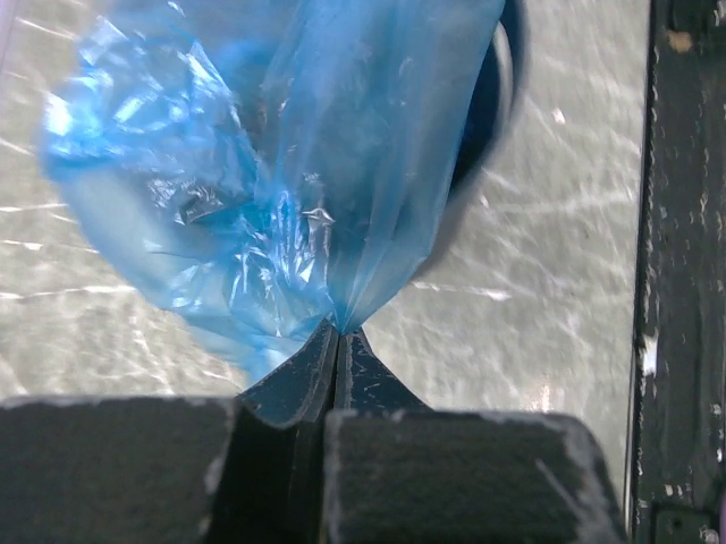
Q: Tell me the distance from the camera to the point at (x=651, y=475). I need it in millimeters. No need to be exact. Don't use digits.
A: Three hundred fifty-nine millimetres.
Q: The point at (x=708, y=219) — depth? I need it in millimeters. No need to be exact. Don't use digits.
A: Three hundred seventy-nine millimetres.
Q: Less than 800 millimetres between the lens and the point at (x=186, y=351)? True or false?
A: True.
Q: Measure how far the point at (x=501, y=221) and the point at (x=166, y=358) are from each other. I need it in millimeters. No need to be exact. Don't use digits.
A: Three hundred fifty-four millimetres.
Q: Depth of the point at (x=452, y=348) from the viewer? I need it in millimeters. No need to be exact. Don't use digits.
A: Four hundred one millimetres.
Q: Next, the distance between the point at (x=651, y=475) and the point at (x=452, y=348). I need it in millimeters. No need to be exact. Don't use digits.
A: One hundred eighty-nine millimetres.
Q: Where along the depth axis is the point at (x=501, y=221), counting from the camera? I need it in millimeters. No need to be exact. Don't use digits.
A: Four hundred ten millimetres.
